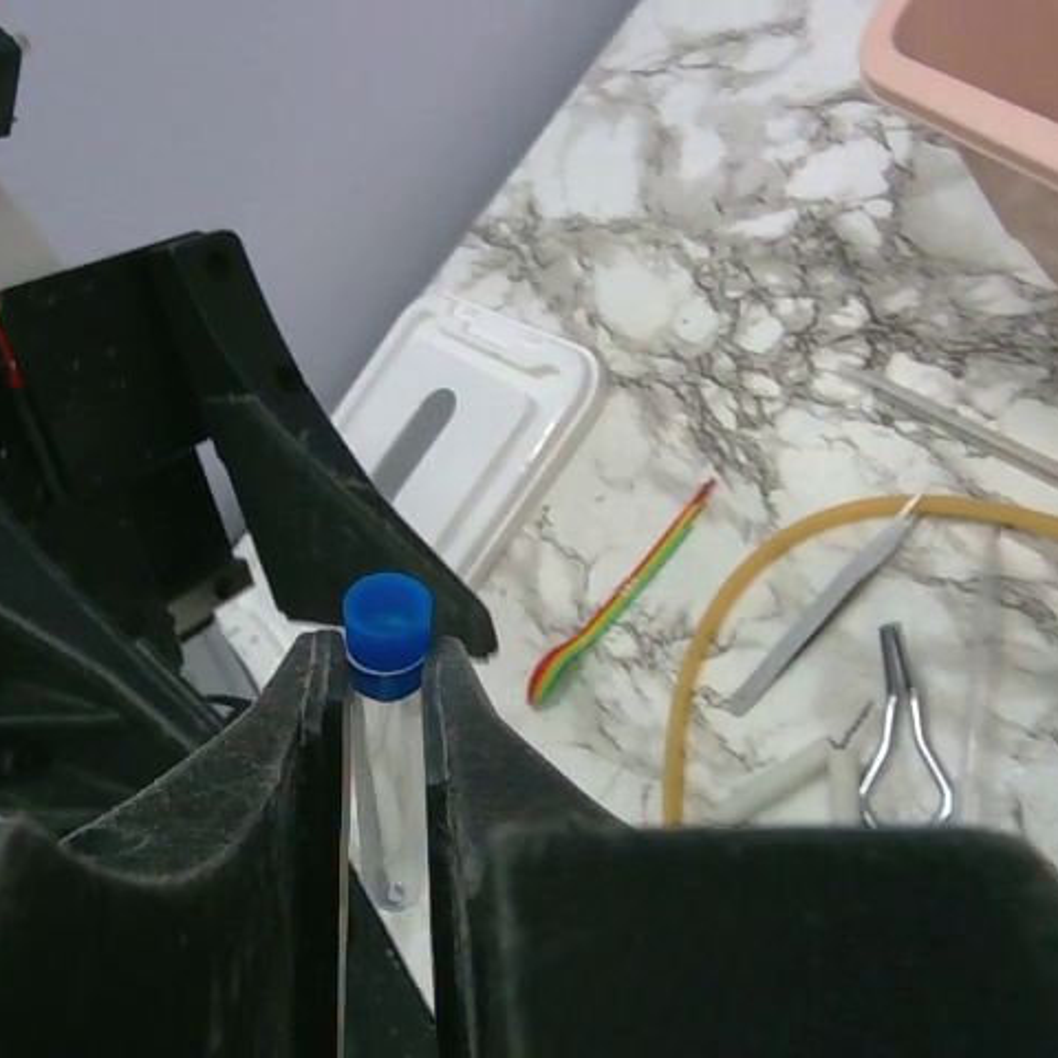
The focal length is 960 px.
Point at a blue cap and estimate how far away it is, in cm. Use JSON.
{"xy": [389, 600], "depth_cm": 13.9}
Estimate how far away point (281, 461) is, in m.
0.218
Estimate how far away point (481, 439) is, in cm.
58.0
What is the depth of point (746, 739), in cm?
40.5
